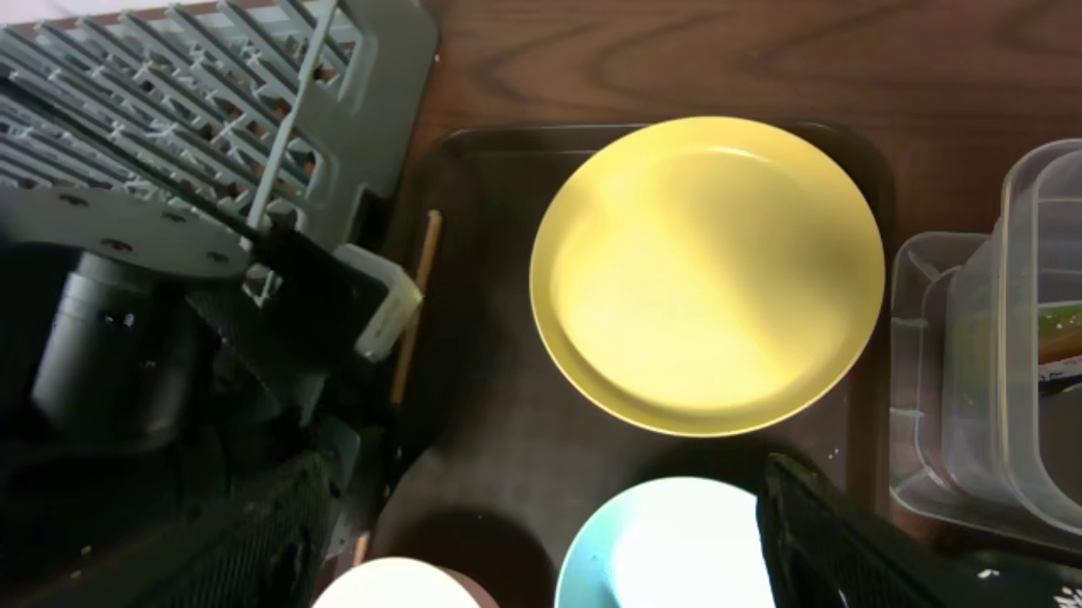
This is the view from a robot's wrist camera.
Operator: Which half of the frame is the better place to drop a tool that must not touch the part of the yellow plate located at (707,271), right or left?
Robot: left
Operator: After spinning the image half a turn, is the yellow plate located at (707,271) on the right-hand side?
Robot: no
